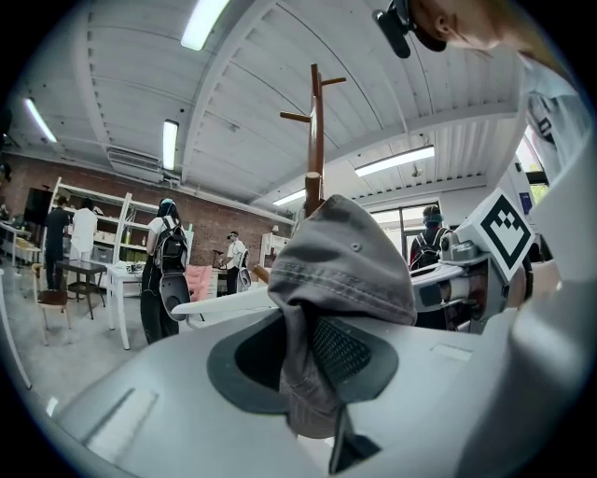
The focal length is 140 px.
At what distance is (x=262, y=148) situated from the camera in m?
2.111

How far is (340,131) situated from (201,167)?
2.795 metres

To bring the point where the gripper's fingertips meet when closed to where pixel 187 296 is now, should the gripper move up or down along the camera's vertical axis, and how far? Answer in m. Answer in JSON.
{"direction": "down", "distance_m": 0.508}

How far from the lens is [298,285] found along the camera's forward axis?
0.099 meters

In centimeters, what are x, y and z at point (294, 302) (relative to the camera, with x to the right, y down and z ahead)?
(-0.3, 4.7, 9.7)

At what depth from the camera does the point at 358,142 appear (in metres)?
1.762

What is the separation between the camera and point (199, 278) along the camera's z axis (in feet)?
7.396

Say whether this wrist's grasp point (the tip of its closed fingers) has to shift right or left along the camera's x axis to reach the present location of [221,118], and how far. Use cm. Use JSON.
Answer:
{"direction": "left", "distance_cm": 107.0}

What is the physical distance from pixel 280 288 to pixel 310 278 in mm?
24

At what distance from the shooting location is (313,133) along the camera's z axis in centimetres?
24.9

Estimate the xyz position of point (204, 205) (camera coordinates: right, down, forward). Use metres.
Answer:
(-2.469, -0.870, 3.286)

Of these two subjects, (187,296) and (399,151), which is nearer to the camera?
(187,296)

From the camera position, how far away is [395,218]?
3.177 metres

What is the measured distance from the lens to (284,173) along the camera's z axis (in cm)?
280.0

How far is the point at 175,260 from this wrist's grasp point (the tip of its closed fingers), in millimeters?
1556

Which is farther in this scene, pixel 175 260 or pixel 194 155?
pixel 194 155

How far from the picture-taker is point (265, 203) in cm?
402.8

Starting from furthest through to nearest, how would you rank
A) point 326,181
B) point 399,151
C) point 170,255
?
point 326,181 → point 399,151 → point 170,255

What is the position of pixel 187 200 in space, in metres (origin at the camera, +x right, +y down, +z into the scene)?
(-2.799, -0.970, 2.951)

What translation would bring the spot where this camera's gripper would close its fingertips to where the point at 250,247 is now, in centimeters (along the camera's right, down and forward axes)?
(-147.3, 23.3, 409.9)

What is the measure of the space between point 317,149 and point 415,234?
149.73 inches

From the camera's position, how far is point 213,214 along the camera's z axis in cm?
344.8

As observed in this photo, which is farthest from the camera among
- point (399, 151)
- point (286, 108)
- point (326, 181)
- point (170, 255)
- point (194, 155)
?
point (326, 181)

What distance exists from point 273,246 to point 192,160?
10.176ft

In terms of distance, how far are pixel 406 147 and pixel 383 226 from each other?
2103 millimetres

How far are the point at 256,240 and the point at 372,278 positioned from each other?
4.482 meters

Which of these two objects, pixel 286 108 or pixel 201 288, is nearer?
pixel 286 108
